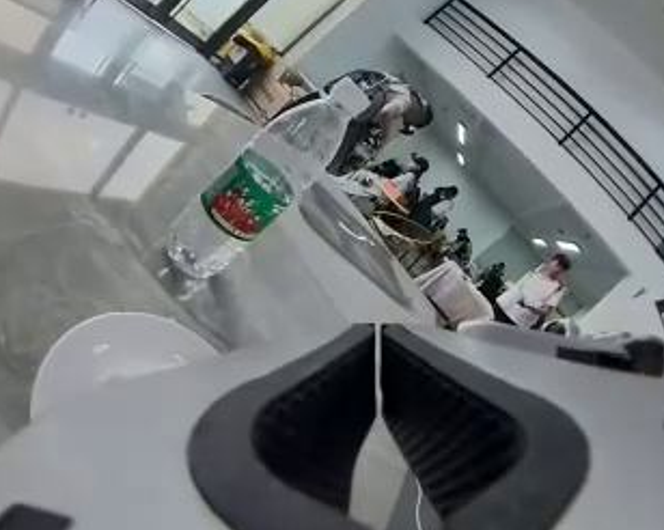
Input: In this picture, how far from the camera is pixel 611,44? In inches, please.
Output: 122.1 inches
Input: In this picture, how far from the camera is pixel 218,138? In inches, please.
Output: 21.5 inches
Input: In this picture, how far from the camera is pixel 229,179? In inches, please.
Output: 10.5 inches
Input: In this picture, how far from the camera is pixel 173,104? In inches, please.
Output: 19.0 inches
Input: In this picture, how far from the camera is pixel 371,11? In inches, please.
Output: 140.7 inches
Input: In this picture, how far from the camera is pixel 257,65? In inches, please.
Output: 134.1 inches
